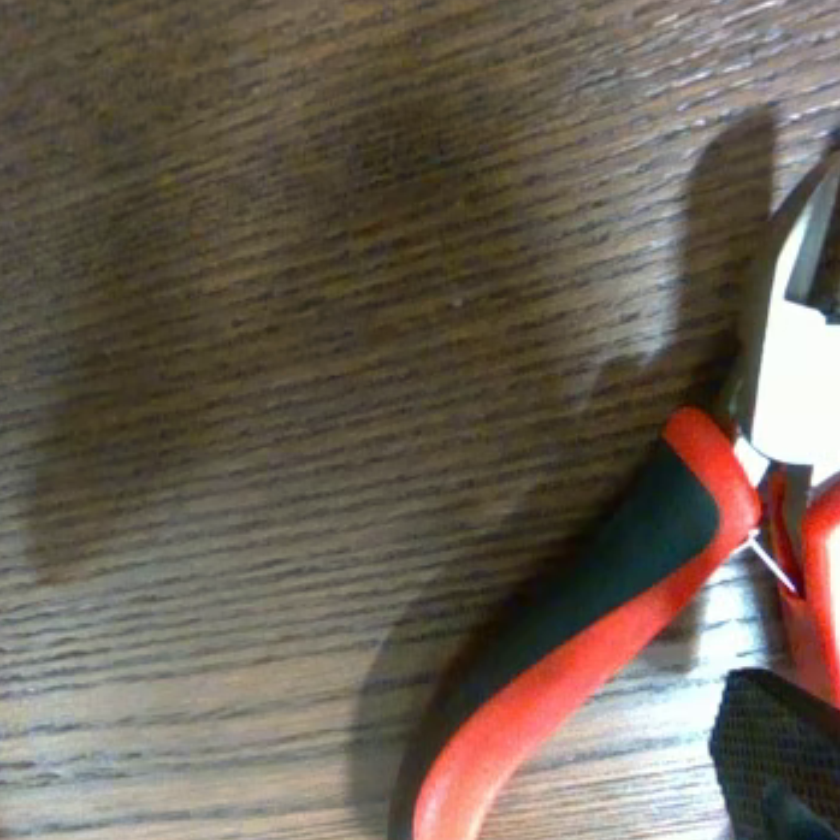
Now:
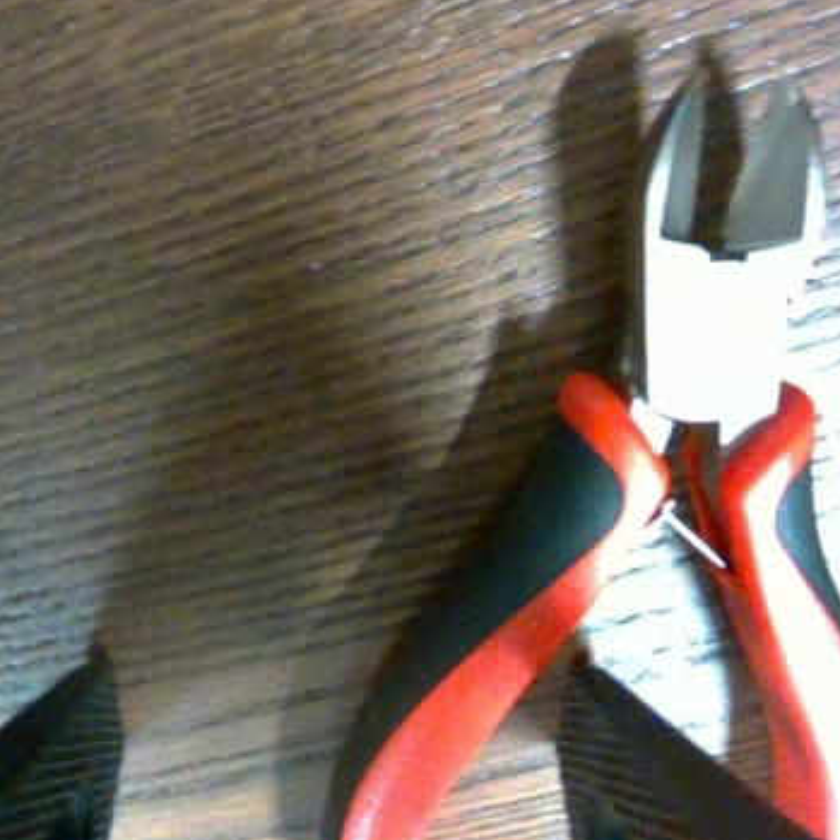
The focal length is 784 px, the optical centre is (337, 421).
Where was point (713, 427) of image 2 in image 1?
[806, 469]
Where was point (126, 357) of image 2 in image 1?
[281, 376]
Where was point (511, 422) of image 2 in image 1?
[622, 445]
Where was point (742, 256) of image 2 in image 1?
out of view
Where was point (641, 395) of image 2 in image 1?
[745, 435]
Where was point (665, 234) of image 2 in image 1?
[788, 297]
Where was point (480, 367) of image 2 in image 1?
[599, 396]
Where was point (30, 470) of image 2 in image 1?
[187, 471]
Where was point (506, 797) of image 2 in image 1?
[590, 778]
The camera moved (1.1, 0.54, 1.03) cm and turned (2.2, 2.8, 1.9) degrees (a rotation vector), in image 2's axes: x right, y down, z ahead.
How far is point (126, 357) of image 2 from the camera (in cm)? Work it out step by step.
Same point in image 1: (281, 376)
Lens distortion: small
With the camera's turn undone = (281, 376) rotated by (-2.2, -2.8, -1.9) degrees = (241, 409)
Parallax in x = 241 - 126 = 115 px
Pixels from centre = 241 - 337 = -96 px
Depth = (focal length × move right - pixels from centre × move ahead) / parallax = (784 × 1.1 - (-96) × 1.03) / 115 = (862.4 - (-98.88)) / 115 = 961.28 / 115 = 8.4 cm
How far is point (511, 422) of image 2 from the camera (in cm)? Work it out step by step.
Same point in image 1: (622, 445)
Lens distortion: small
With the camera's turn undone = (622, 445) rotated by (-2.2, -2.8, -1.9) degrees = (581, 466)
Parallax in x = 581 - 511 = 70 px
Pixels from centre = 581 - 337 = 244 px
Depth = (focal length × move right - pixels from centre × move ahead) / parallax = (784 × 1.1 - 244 × 1.03) / 70 = (862.4 - 251.32) / 70 = 611.08 / 70 = 8.7 cm
